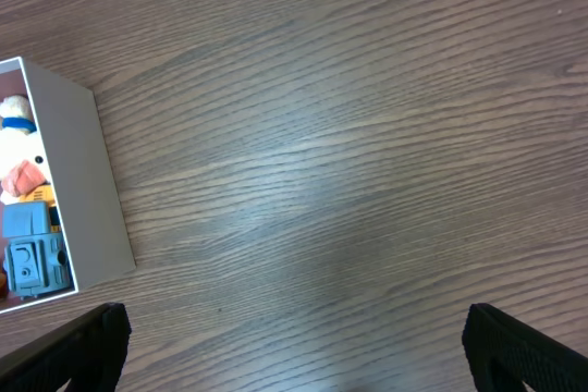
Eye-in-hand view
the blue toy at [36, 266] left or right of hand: left
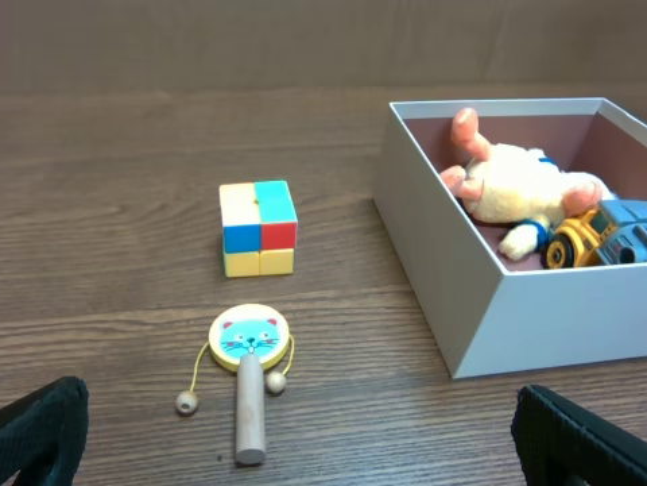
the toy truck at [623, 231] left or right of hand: right
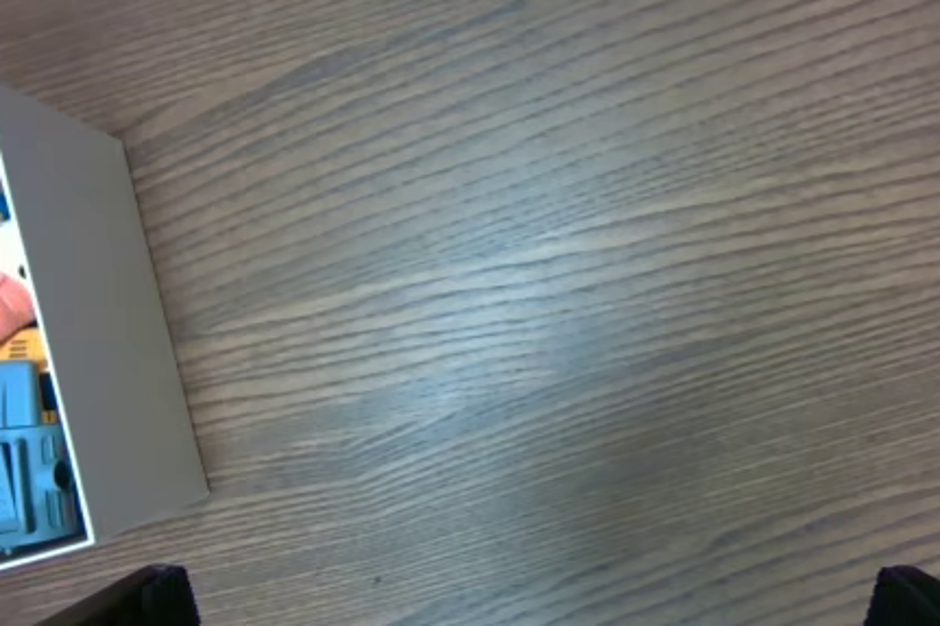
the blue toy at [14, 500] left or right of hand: left
